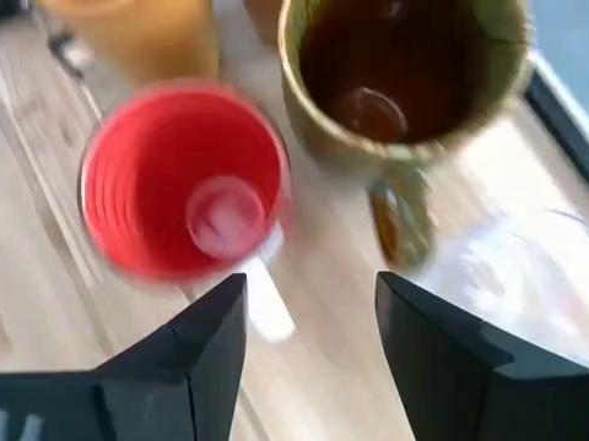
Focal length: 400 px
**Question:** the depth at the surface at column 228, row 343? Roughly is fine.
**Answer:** 80mm

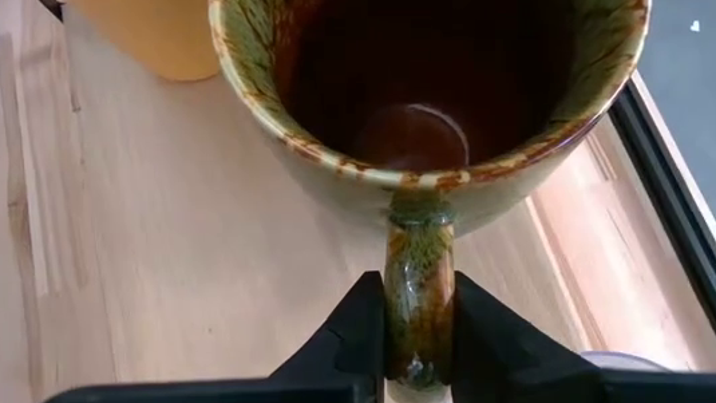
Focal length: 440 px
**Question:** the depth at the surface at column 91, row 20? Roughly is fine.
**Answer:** 178mm

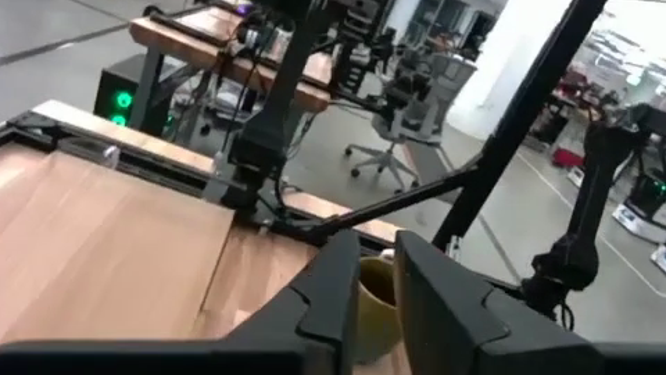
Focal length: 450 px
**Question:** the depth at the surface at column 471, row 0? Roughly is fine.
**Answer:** 4790mm

